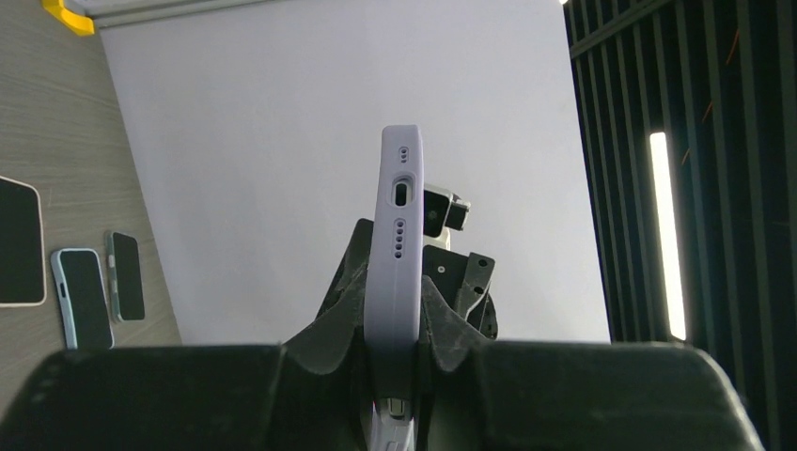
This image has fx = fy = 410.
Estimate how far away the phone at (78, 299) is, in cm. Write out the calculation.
Real size ≈ 6.2 cm
Edge pixels: (61, 303), (104, 295)
Size in the image = sqrt((104 - 61)^2 + (303 - 295)^2) = 44 px
Distance = focal length * real size / size in the image = 410 * 6.2 / 44 = 57.8 cm
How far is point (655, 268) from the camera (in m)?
2.477
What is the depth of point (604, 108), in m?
2.638
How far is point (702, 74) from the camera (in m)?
1.898
